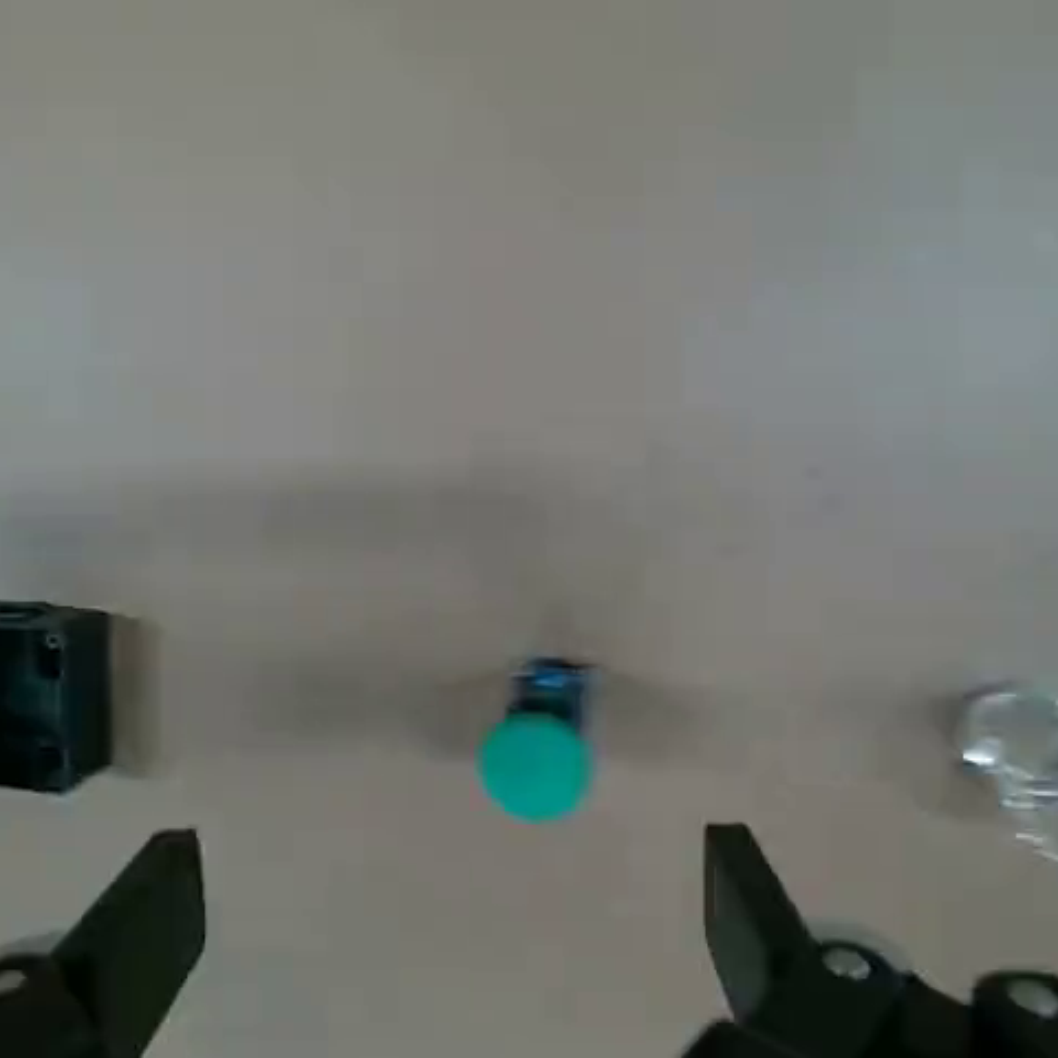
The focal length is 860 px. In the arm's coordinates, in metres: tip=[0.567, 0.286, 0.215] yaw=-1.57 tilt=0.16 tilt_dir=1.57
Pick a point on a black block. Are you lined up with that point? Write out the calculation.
Black block: pixel (16, 688)
Going straight down, the gripper lands at: (566, 606)
Offset right in the picture ≈ -0.237 m
Offset up in the picture ≈ -0.037 m
Picture right, in the arm's axes = (cos(yaw), sin(yaw)) = (cos(-1.57), sin(-1.57)) = (0.001, -1.000)
Picture up, in the arm's axes = (-sin(yaw), cos(yaw)) = (1.000, 0.001)
Move = offset right × picture right + offset up × picture up = -0.237 × (0.001, -1.000) + (-0.037) × (1.000, 0.001) = (-0.037, 0.237) m
Target = tip + move = (0.567, 0.286) + (-0.037, 0.237) = (0.530, 0.523) m
Distance to move = √((-0.037)² + 0.237²) = 0.240 m
Lined up (within 0.02 m)? 0.240 ≥ 0.02, so no
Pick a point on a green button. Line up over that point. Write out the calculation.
Green button: pixel (536, 761)
Going straight down, the gripper lands at: (566, 606)
Offset right in the picture ≈ -0.003 m
Offset up in the picture ≈ -0.040 m
Picture right, in the arm's axes = (cos(yaw), sin(yaw)) = (cos(-1.57), sin(-1.57)) = (0.001, -1.000)
Picture up, in the arm's axes = (-sin(yaw), cos(yaw)) = (1.000, 0.001)
Move = offset right × picture right + offset up × picture up = -0.003 × (0.001, -1.000) + (-0.040) × (1.000, 0.001) = (-0.040, 0.003) m
Target = tip + move = (0.567, 0.286) + (-0.040, 0.003) = (0.527, 0.289) m
Distance to move = √((-0.040)² + 0.003²) = 0.040 m
Lined up before moving (within 0.02 m)? 0.040 ≥ 0.02, so no
